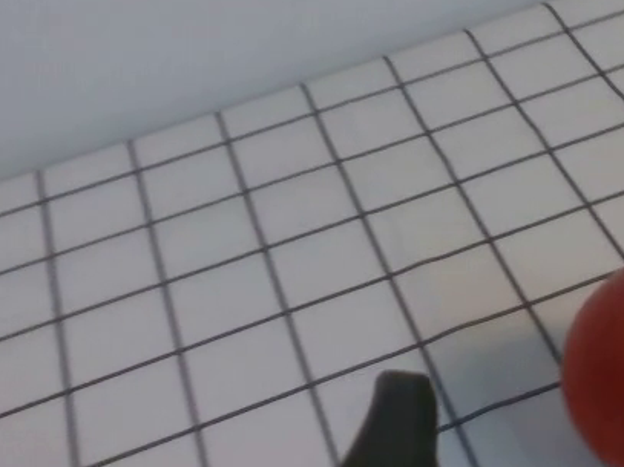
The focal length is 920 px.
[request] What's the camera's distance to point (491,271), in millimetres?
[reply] 411
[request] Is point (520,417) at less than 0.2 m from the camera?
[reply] no
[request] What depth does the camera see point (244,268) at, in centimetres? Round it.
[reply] 44
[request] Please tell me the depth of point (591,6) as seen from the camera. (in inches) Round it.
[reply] 20
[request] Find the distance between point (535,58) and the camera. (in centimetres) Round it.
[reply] 49
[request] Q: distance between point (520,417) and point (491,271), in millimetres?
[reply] 75
